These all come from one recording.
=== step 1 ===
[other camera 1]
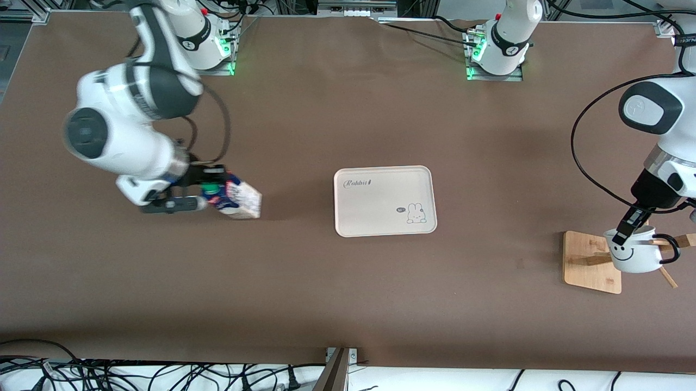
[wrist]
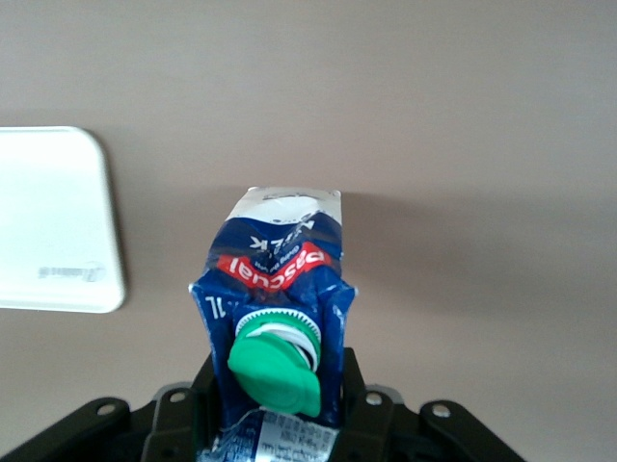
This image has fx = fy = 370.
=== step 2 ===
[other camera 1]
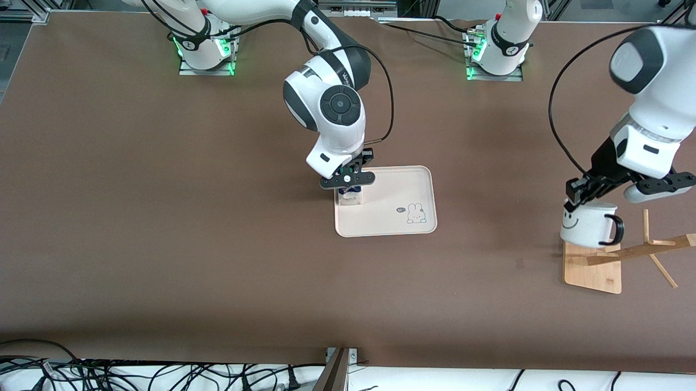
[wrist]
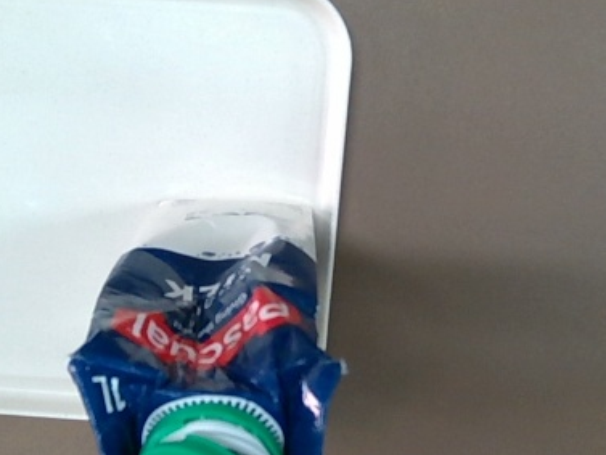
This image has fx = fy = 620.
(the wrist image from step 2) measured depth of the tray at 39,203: 30.7cm
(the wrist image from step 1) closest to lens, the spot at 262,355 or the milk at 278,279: The spot at 262,355
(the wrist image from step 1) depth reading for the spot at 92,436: 9.8cm
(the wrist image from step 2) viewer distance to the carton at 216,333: 14.4cm
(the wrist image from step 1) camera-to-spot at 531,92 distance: 33.4cm
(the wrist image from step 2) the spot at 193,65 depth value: 29.9cm
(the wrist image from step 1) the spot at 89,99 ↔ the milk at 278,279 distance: 36.9cm
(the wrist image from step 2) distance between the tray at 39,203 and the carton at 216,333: 20.1cm
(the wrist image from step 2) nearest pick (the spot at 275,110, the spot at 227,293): The spot at 227,293
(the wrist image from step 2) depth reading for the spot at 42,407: 32.3cm
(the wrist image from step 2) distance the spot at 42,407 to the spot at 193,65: 19.7cm
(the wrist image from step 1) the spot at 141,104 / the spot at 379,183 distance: 25.8cm
